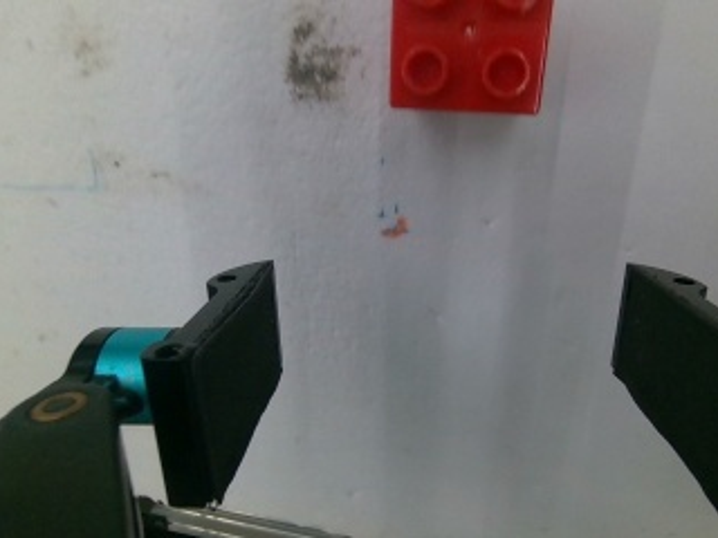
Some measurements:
Question: When you look at this photo, can you tell me which of the two, point <93, 43> or the red brick at pixel <470, 54>, is positioned farther away from the camera that took it?
Answer: Point <93, 43>.

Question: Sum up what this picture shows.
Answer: The picture shows an open black gripper over a marked white surface, with a red toy brick partly in view ahead of it.

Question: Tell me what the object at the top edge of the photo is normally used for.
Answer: It is a toy building brick, used for clicking together with other bricks to build things.

Question: Camera-wise, point <694, 189> or point <371, 458>, which is closer?
Answer: Point <694, 189>.

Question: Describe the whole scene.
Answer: Two black gripper jaws are held open over a scuffed white surface, with a teal cylindrical part beside the left one. A red studded toy brick is partly visible at the top edge. The surface has dark smudges, faint blue marks and a small orange-red spot.

